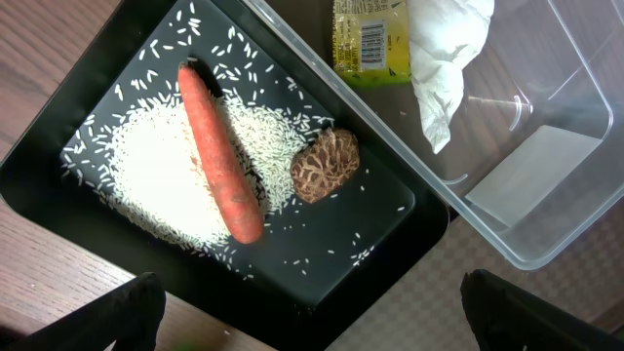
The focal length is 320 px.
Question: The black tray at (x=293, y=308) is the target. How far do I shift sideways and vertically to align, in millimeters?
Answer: 19 mm left, 180 mm down

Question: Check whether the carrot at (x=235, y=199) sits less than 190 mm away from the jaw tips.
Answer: yes

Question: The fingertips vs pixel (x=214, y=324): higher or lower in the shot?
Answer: higher

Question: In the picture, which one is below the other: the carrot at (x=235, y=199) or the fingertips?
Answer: the fingertips

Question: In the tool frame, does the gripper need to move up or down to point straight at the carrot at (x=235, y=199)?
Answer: down

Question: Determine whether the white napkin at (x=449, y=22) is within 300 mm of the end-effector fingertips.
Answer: yes

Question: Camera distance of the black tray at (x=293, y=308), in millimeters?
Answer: approximately 309 mm

